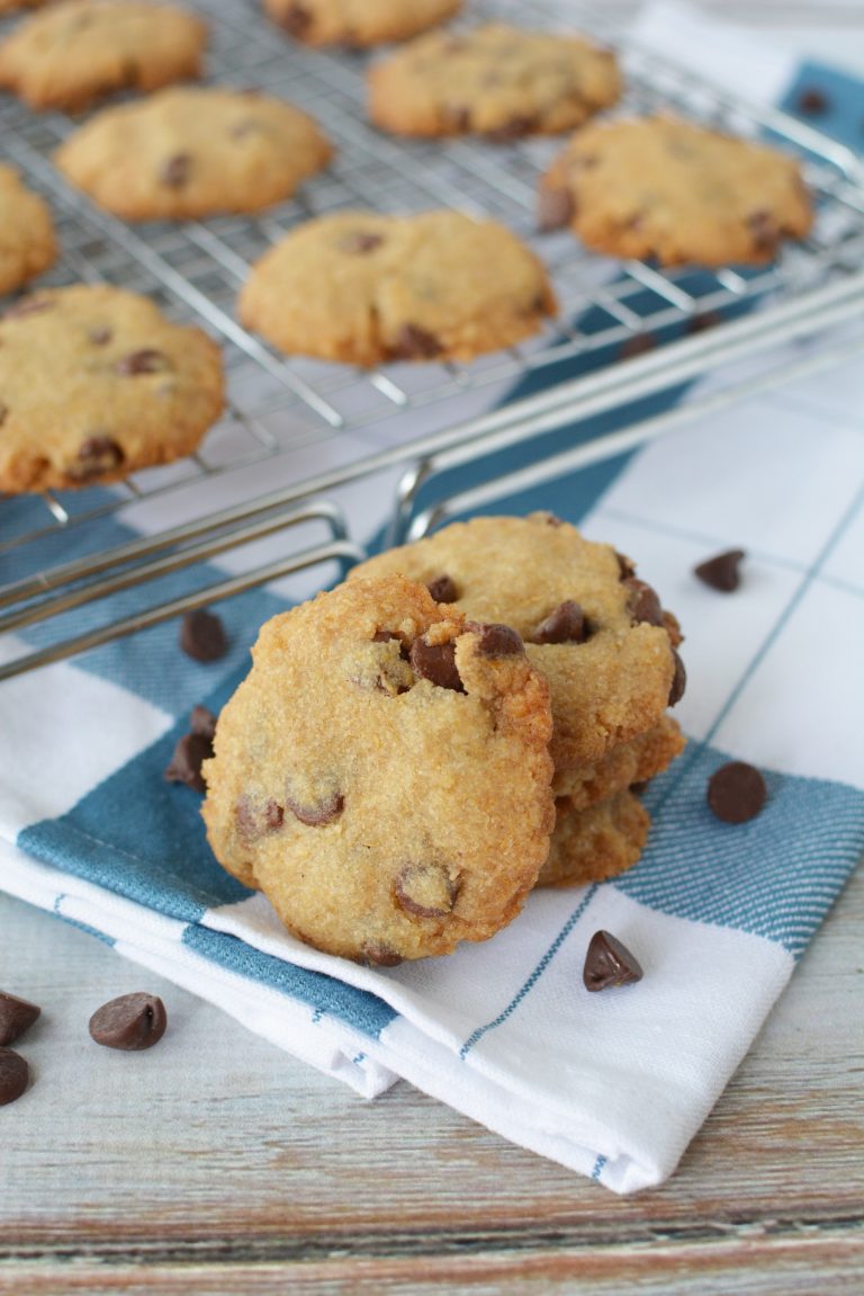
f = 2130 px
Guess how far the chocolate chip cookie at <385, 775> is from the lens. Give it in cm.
~30.2 centimetres
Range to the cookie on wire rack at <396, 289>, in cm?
~40.6 centimetres
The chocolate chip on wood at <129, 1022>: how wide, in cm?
~1.1 centimetres
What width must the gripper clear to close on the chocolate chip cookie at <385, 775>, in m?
~0.054 metres
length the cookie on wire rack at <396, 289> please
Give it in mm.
~60 millimetres
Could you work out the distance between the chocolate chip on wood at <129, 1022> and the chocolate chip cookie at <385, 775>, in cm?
~5.1 centimetres
